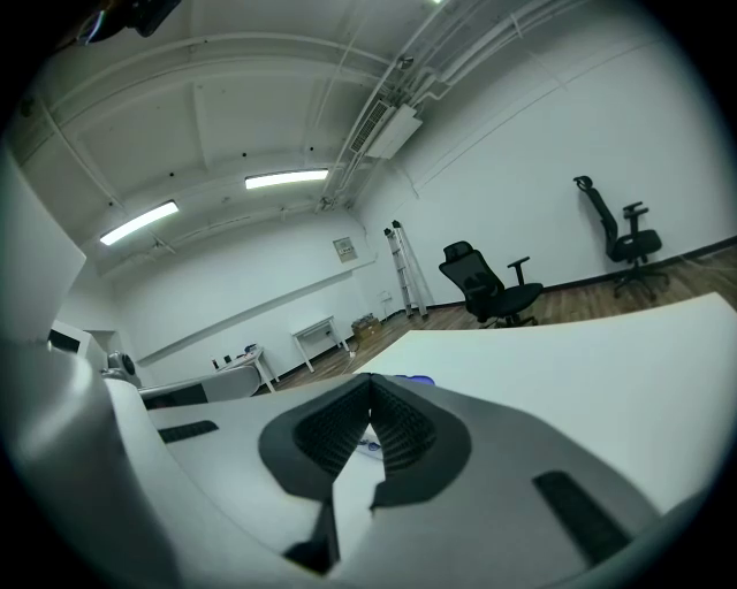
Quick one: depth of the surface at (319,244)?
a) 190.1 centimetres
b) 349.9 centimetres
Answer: b
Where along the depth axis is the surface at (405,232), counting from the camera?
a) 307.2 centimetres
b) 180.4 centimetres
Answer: a
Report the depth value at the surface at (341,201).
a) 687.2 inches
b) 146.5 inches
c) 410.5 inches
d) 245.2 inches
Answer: b
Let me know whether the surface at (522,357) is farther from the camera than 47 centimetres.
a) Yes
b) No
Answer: b
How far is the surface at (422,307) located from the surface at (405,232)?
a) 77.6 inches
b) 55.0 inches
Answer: b
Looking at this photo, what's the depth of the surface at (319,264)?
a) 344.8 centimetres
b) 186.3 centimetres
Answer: a
